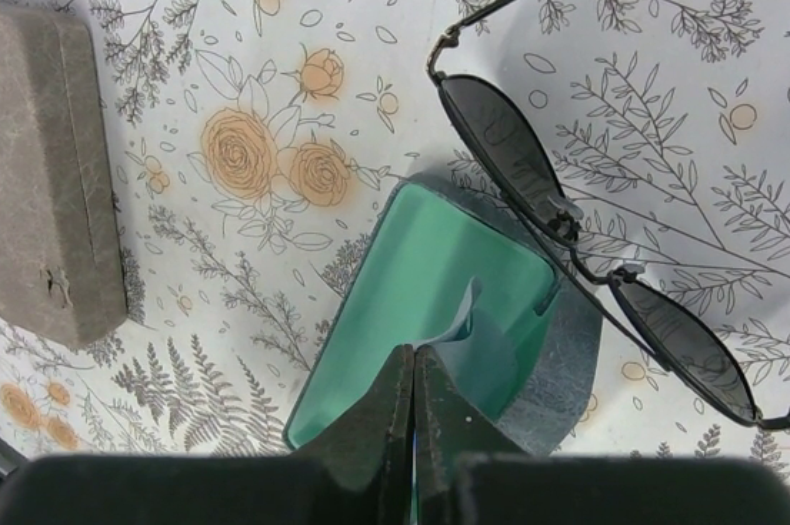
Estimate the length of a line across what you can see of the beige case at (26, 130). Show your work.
Actual span ≈ 15.9 cm
Edge pixels: (10, 5), (53, 340)
Span in pixels = √((53 - 10)² + (340 - 5)²) = 338 px
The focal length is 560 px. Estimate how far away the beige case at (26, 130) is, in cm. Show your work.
Distance = focal length × actual span / span in pixels = 560 × 15.9 / 338 = 26.3 cm
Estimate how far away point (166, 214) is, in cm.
27.3
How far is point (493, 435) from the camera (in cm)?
8.4
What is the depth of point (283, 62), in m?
0.217
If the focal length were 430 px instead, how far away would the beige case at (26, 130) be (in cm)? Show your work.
Distance = focal length × actual span / span in pixels = 430 × 15.9 / 338 = 20.2 cm
